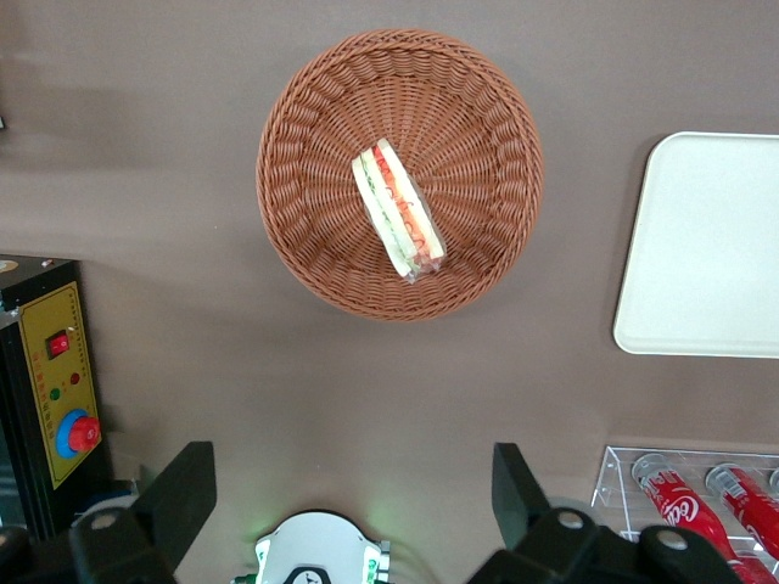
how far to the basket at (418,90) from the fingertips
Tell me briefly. Looks like 423 mm.
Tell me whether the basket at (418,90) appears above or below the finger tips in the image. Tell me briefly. In the image, the basket at (418,90) is above the finger tips.
